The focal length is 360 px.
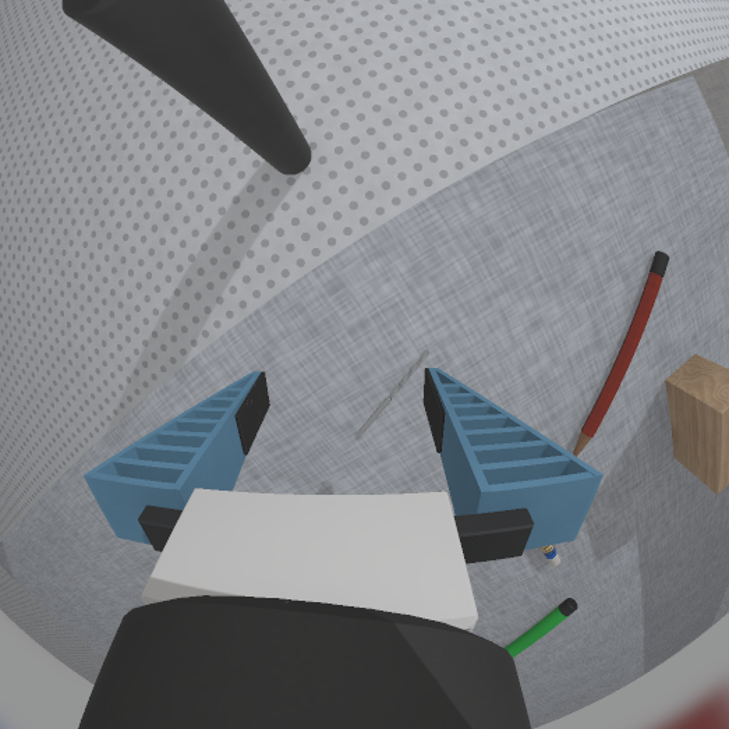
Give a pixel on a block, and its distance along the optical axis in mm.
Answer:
(710,420), 151 mm

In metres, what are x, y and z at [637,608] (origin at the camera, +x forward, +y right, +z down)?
(0.292, 0.340, 0.310)

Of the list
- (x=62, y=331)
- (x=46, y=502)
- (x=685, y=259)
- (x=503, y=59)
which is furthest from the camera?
(x=62, y=331)

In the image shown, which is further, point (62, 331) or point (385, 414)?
point (62, 331)

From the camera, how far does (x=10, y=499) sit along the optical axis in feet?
3.51

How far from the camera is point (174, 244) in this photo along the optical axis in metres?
0.76

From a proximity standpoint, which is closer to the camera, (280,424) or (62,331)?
(280,424)

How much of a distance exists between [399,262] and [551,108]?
34.04 inches

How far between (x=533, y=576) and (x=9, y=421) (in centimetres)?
167.3

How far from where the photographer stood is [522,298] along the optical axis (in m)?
0.17

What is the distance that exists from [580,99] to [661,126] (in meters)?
0.80

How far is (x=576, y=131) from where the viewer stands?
145 mm

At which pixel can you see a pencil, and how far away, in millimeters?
(625,350), 177 millimeters

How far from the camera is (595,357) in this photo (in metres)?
0.19

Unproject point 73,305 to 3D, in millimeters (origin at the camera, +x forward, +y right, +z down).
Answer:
(798, -832, -163)

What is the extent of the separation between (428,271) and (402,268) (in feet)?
0.04

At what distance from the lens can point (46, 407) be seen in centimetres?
90.3

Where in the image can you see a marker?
(542, 627)

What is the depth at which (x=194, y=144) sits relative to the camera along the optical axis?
0.68 m

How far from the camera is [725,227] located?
6.10 inches
